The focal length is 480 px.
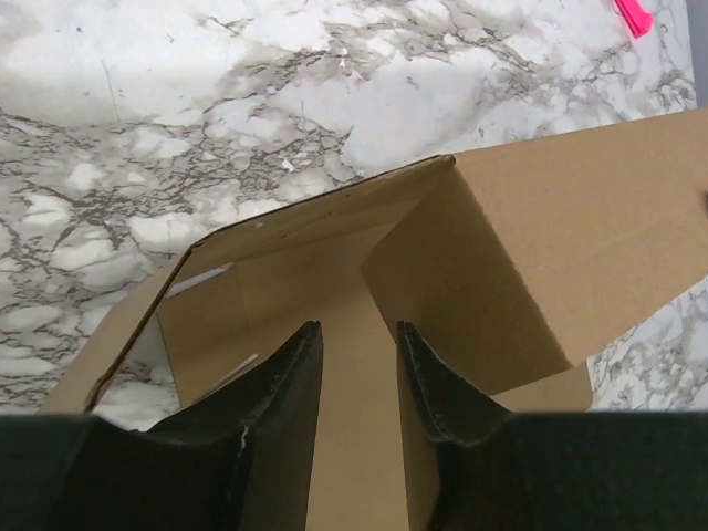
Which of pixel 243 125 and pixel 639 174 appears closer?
pixel 639 174

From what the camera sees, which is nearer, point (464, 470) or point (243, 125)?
point (464, 470)

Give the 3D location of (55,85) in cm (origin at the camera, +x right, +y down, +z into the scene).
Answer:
(-14.5, -8.8, 24.2)

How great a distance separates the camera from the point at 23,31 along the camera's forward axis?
236 mm

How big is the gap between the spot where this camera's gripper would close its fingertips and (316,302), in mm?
164

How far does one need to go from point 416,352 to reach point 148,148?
212mm

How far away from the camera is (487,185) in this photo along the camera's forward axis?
128mm

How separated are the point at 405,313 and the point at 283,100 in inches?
7.98

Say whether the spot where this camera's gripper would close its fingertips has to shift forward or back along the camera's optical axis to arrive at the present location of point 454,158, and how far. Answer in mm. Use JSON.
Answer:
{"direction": "back", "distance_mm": 21}

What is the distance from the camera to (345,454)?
1.044ft

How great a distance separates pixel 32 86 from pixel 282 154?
0.423 feet

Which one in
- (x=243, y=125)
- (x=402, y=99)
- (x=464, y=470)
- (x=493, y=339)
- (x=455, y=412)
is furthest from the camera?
(x=402, y=99)

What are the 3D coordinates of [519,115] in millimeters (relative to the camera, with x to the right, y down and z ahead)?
(152, -137, 431)

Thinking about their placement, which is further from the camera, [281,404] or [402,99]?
[402,99]

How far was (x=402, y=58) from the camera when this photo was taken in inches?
14.13

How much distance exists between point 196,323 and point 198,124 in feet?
0.369

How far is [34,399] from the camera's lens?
0.232m

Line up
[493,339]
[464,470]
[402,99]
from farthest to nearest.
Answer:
[402,99] → [493,339] → [464,470]

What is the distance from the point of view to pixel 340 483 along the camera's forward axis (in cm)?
31.5

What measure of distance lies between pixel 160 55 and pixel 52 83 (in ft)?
0.183

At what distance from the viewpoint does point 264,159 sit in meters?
0.298

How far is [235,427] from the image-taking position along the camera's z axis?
7.2 centimetres

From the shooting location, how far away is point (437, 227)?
0.443ft

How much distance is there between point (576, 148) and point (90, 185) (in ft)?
0.743

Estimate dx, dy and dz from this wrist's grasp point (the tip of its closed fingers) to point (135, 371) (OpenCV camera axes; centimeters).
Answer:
(-11.6, 3.5, 10.7)

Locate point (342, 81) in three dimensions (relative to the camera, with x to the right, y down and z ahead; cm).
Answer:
(-0.8, -12.6, 33.0)

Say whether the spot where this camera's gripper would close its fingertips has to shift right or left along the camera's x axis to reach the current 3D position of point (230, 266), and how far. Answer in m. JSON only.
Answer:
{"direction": "left", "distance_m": 0.072}
